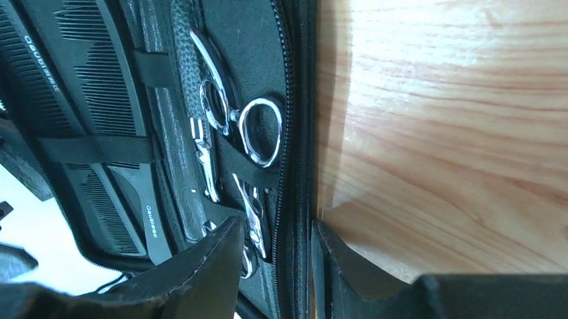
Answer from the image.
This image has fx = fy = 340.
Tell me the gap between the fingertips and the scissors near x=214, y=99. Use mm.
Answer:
63 mm
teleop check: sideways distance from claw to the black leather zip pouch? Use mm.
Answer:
Left by 69 mm
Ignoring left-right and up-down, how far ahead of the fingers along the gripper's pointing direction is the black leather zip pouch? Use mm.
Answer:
77 mm
